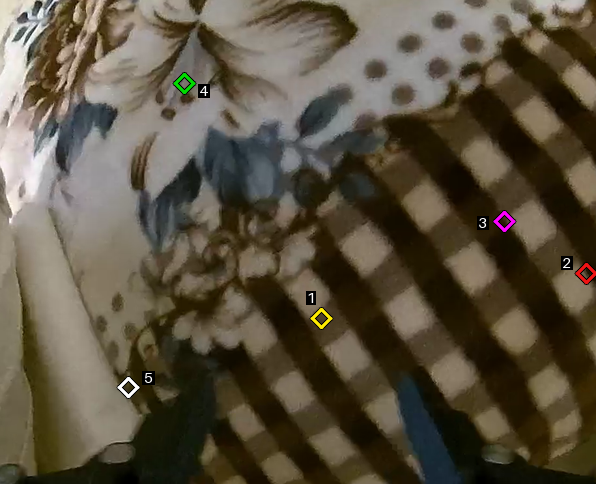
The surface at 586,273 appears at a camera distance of 15 cm.
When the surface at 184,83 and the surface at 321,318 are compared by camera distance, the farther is the surface at 184,83.
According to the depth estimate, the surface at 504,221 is 16 cm from the camera.
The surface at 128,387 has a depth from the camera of 23 cm.
